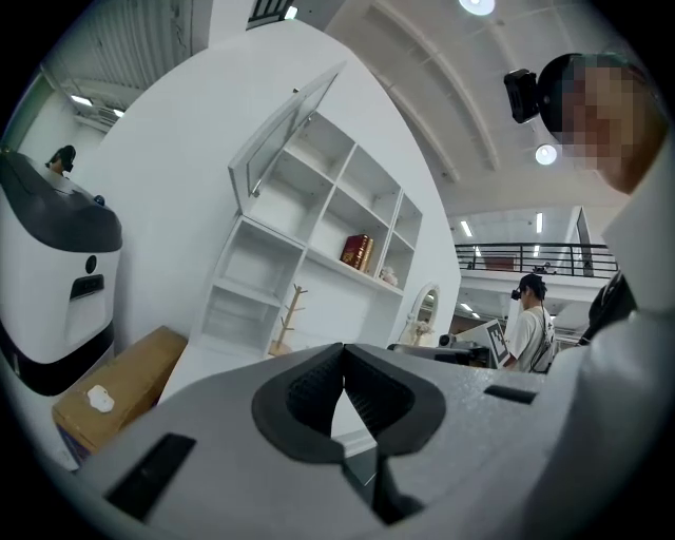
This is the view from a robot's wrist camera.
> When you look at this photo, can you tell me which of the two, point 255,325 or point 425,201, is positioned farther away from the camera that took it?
Point 425,201
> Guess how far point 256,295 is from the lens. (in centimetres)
53.3 cm
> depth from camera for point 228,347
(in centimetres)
64.8 cm
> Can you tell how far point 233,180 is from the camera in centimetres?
26.8 cm
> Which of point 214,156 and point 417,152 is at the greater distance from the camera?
Point 417,152
